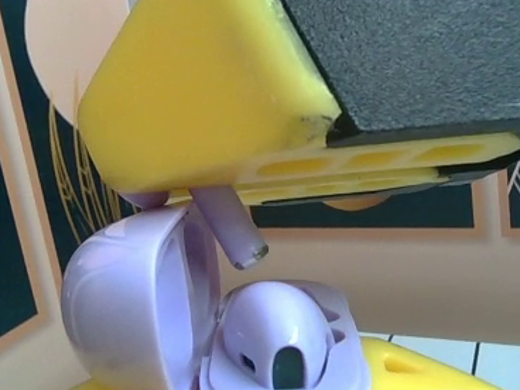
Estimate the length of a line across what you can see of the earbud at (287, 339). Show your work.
Actual size ≈ 1.5 cm
Opposite edges: (224, 317), (327, 353)
Apparent size = √((327 - 224)² + (353 - 317)²) = 109 px
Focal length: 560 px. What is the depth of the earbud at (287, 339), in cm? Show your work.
Distance from the camera = focal length × actual size / apparent size = 560 × 1.5 / 109 = 7.7 cm
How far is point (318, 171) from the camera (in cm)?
8.4
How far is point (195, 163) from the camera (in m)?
0.074
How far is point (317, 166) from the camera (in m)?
0.081
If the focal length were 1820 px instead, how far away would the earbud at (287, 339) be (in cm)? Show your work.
Distance from the camera = focal length × actual size / apparent size = 1820 × 1.5 / 109 = 25.0 cm
